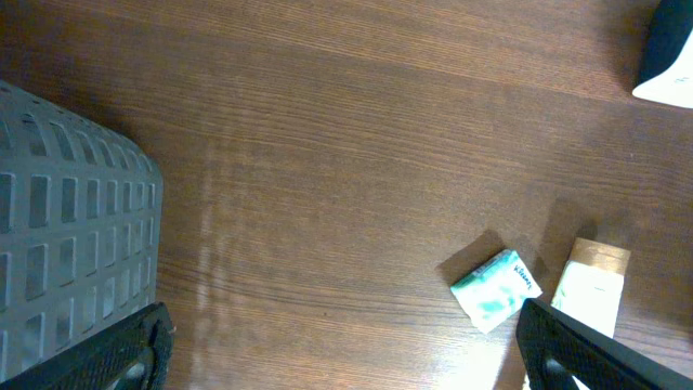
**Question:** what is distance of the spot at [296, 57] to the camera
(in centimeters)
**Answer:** 37 centimeters.

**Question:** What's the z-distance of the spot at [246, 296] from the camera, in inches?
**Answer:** 15 inches.

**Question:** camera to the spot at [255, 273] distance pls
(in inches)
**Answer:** 15 inches.

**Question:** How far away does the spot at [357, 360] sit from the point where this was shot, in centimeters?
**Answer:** 38 centimeters.

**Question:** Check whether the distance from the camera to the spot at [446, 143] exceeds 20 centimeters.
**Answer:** Yes.

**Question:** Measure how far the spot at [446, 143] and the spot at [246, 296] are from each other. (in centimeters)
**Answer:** 27 centimeters.

